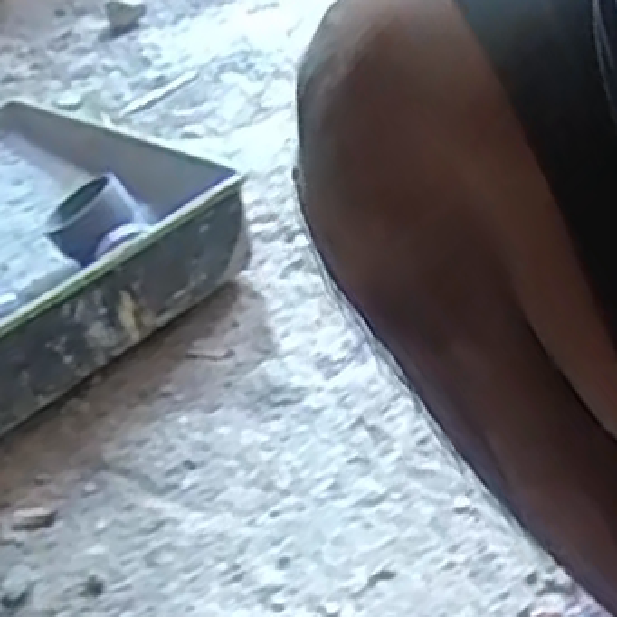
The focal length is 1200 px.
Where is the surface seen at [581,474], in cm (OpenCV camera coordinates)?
(8.2, 5.0, 36.8)

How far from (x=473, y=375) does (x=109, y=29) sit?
1018 mm

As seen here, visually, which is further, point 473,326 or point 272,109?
point 272,109

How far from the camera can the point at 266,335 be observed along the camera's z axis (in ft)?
2.796

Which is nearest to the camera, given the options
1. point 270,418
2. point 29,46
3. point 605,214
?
point 605,214

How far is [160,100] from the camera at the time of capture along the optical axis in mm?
1143

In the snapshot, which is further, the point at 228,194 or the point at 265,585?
the point at 228,194

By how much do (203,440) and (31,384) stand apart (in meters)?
0.118

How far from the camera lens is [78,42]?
1.290 m

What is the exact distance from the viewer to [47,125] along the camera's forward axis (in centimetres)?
107.4

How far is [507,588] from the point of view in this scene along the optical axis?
679 mm

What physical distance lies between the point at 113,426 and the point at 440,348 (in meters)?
0.469

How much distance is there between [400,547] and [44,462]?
9.34 inches

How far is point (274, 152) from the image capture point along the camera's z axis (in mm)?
1021

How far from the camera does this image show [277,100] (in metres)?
1.090

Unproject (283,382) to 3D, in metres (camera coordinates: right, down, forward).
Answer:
(-0.017, 0.049, 0.809)

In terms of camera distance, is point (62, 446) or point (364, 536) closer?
point (364, 536)

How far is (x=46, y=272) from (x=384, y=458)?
30.5 centimetres

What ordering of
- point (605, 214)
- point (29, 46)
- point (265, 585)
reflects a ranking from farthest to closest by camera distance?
point (29, 46) > point (265, 585) > point (605, 214)

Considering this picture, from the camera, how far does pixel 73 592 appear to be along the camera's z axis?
27.73 inches

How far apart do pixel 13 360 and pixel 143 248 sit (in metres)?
0.114

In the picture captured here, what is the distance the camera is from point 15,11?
1.414 m

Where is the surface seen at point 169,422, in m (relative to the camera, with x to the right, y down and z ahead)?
(-0.091, 0.073, 0.792)
